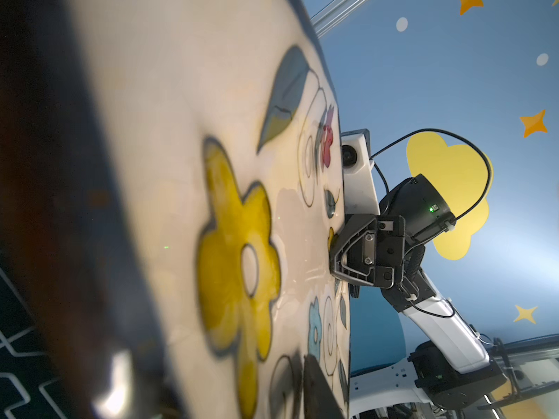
pixel (388, 220)/pixel (422, 291) closer to camera = pixel (388, 220)
pixel (360, 140)/pixel (401, 383) closer to camera = pixel (360, 140)
pixel (471, 313)/pixel (358, 182) closer to camera = pixel (358, 182)
distance between pixel (471, 313) and pixel (360, 140) = 74.9 centimeters
camera-to-pixel (513, 80) distance = 55.5 centimeters
